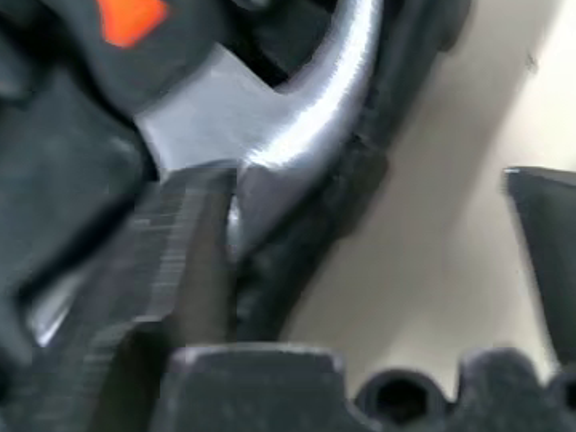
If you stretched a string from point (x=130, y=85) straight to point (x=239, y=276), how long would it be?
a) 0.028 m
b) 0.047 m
b

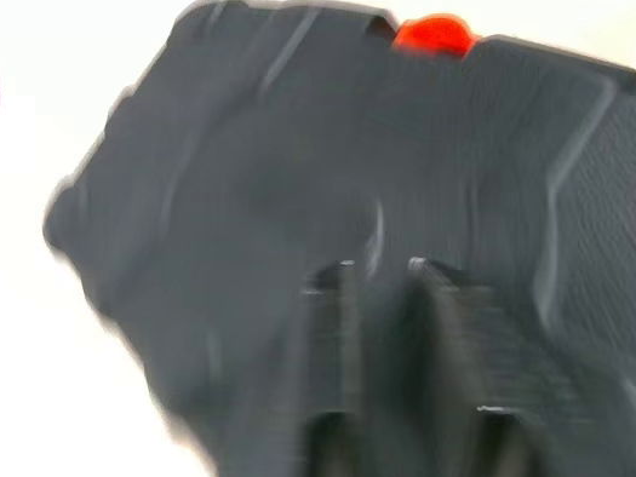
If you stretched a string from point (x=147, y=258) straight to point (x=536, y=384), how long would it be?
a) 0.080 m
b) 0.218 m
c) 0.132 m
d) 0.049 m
c

